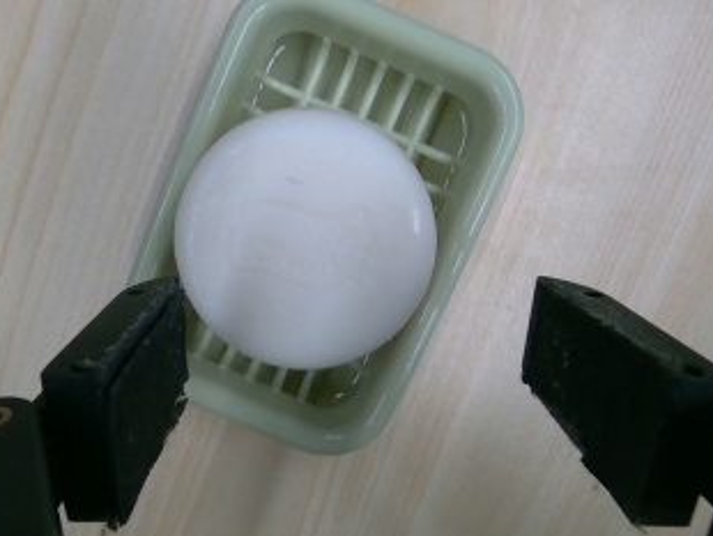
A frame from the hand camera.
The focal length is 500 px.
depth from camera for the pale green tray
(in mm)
146 millimetres
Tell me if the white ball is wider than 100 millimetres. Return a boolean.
false
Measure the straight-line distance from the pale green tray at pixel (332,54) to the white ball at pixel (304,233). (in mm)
63 millimetres
